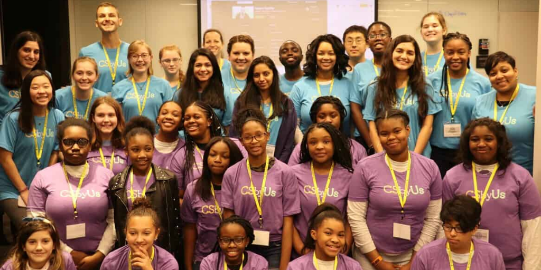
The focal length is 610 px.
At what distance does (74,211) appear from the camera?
363 cm

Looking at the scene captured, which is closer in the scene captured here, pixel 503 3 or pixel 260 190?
pixel 260 190

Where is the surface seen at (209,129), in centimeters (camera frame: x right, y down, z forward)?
(-43, -4, 429)

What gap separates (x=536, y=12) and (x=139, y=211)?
238 inches

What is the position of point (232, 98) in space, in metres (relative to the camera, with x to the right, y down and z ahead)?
(-0.31, -0.29, 4.93)

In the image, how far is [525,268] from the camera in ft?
11.5

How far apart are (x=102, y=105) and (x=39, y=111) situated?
0.47 m

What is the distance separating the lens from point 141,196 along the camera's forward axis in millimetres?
3635

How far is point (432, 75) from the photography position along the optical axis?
4.60 meters

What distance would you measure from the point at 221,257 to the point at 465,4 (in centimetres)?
540

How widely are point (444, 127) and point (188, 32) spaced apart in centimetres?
417

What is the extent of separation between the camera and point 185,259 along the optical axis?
393 cm

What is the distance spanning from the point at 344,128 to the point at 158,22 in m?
3.84

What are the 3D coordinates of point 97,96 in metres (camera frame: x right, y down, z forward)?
(-1.35, -0.30, 4.76)

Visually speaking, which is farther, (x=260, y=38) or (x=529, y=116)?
(x=260, y=38)

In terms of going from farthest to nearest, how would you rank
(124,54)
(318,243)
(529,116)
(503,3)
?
1. (503,3)
2. (124,54)
3. (529,116)
4. (318,243)

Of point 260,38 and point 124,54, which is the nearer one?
point 124,54

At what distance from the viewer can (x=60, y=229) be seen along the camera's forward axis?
11.9ft

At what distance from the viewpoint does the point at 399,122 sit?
3572 millimetres

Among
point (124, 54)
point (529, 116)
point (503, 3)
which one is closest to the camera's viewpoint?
point (529, 116)

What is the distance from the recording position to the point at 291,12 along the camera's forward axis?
7.67 m

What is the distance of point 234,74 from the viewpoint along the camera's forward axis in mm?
5277

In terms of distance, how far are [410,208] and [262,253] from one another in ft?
3.06
